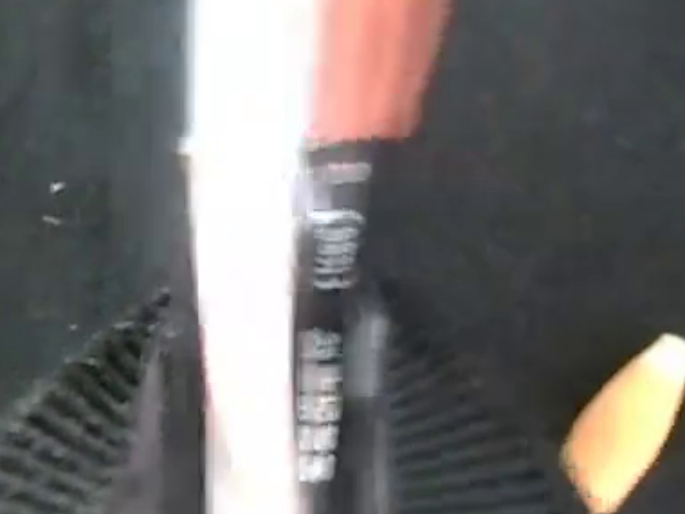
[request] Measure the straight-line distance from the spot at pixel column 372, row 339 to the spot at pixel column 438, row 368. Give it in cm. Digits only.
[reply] 1.0
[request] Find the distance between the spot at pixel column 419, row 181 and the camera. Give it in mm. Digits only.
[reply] 120
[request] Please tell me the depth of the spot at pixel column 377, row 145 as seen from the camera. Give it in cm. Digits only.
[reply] 11.6
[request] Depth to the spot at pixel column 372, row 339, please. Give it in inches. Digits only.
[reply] 4.5
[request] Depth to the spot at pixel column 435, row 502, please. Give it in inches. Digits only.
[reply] 3.6
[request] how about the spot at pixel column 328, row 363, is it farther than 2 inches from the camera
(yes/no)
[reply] yes
